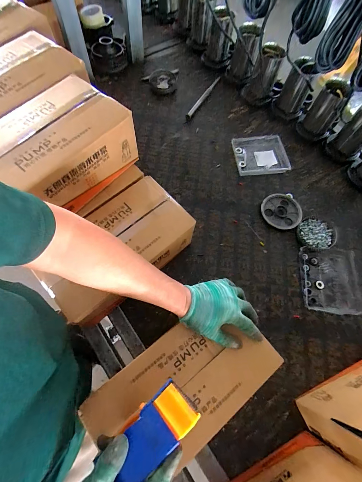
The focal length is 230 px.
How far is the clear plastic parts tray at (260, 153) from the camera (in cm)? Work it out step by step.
Endpoints: (233, 155), (287, 155)
Actual size ≈ 18.2 cm
Size in the image = 287 − 233 = 54 px
Depth = focal length × actual size / size in the image = 230 × 18.2 / 54 = 77.5 cm
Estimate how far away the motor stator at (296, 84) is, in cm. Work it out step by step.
Endpoints: (312, 58), (281, 118)
Actual size ≈ 23.6 cm
Size in the image = √((312 − 281)² + (118 − 58)²) = 68 px
Depth = focal length × actual size / size in the image = 230 × 23.6 / 68 = 79.8 cm
